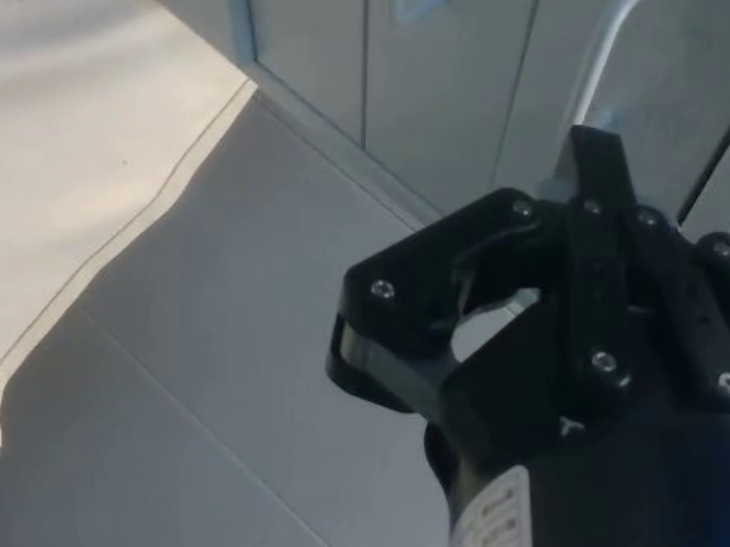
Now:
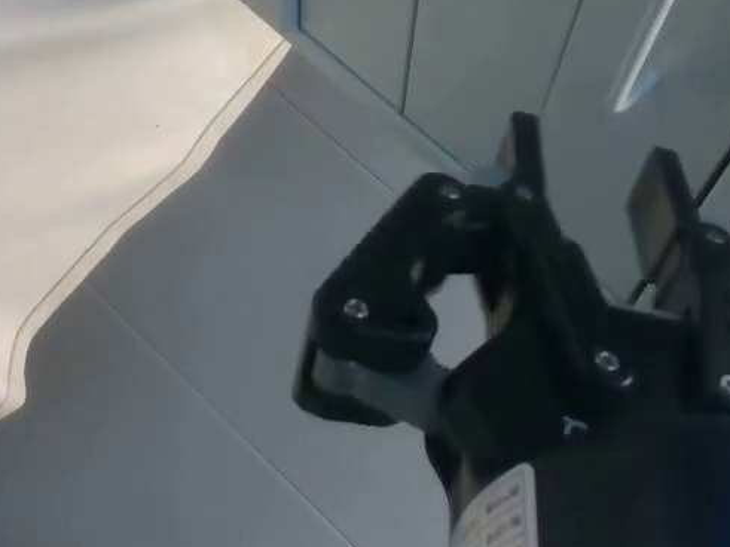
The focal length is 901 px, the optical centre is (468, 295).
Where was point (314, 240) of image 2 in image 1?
[311, 263]
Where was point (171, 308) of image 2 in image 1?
[169, 336]
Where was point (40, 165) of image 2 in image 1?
[0, 210]
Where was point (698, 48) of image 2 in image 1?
[651, 82]
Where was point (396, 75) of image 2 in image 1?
[354, 109]
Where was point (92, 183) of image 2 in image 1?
[59, 224]
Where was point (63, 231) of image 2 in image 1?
[30, 274]
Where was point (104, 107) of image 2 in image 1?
[65, 147]
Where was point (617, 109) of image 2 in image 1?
hidden
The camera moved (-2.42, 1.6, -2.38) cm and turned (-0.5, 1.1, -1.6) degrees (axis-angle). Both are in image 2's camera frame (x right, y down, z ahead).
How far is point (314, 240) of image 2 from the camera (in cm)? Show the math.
Same point in image 1: (311, 263)
Lens distortion: small
Without the rotation = (311, 263) rotated by (0.5, -1.1, 1.6) degrees = (294, 250)
Parallax in x = 294 - 314 = -20 px
Pixels from centre = 294 - 468 = -174 px
Depth = (focal length * move right - pixels from centre * move ahead) / parallax = (901 * (-2.42) - (-174) * (-2.38)) / (-20) = (-2180.42 - 414.12) / (-20) = -2594.54 / (-20) = 129.7 cm
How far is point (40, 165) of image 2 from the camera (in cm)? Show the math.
Same point in image 1: (0, 210)
Lens distortion: small
Without the rotation = (0, 210) rotated by (0.5, -1.1, 1.6) degrees = (-20, 188)
Parallax in x = -20 - 40 = -60 px
Pixels from centre = -20 - 468 = -488 px
Depth = (focal length * move right - pixels from centre * move ahead) / parallax = (901 * (-2.42) - (-488) * (-2.38)) / (-60) = (-2180.42 - 1161.44) / (-60) = -3341.86 / (-60) = 55.7 cm
